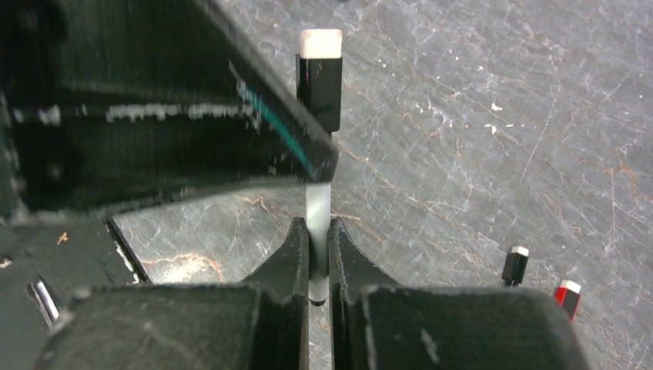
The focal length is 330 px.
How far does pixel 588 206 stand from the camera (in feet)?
0.990

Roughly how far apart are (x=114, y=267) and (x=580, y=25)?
51.9 cm

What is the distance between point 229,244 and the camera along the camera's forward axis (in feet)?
0.922

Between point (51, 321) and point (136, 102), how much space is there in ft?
0.905

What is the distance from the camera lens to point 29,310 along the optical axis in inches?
10.10

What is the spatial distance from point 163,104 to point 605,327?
14.17 inches

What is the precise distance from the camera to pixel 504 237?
29.1 cm

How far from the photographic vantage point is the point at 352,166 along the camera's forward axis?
0.998 feet

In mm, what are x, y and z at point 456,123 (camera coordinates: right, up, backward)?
(127, 60, -320)

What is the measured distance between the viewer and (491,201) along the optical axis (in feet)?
0.983

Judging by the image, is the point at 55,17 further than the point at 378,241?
No

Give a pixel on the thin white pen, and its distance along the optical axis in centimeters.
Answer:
(317, 206), 11.9 centimeters

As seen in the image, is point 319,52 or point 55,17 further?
point 319,52

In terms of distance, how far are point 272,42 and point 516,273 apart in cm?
31.1

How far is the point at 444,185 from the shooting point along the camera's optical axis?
0.992 ft

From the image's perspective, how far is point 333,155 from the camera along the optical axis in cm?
10.8

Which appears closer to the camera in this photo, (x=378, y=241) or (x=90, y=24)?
(x=90, y=24)

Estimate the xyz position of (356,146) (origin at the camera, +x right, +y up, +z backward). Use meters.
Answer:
(0.030, 0.037, -0.310)
